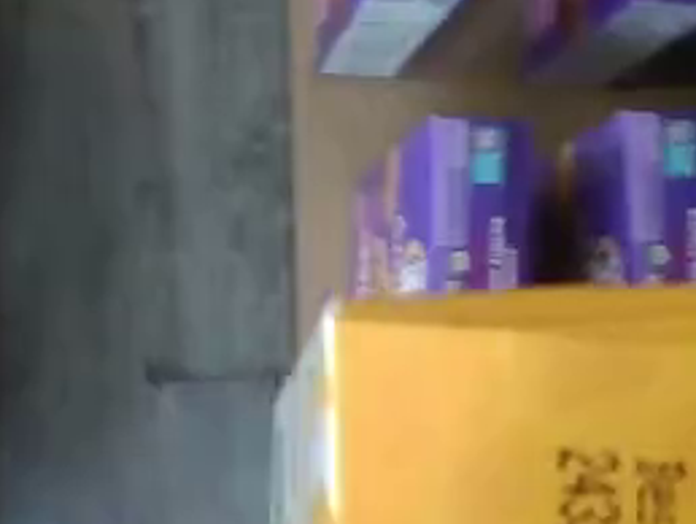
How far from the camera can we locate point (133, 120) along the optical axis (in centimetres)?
99.9

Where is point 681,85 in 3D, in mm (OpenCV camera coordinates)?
(191, -101, 971)

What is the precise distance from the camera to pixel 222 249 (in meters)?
1.000

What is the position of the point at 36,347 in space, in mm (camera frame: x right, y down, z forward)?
(-189, 51, 973)

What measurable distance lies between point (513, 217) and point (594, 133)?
0.084 meters

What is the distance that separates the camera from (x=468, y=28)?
37.89 inches

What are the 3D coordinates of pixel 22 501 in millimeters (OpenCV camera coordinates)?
(-195, 144, 962)

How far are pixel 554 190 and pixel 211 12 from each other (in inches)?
11.05

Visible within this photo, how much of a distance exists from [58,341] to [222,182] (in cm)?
14.2

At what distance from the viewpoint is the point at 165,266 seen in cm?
99.2

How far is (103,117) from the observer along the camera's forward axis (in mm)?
996

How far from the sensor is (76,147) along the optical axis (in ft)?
3.251

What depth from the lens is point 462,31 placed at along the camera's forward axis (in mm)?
962

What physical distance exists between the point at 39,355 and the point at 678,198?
1.355 ft

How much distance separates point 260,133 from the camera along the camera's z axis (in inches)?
39.85

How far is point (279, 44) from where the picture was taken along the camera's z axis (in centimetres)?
102.1
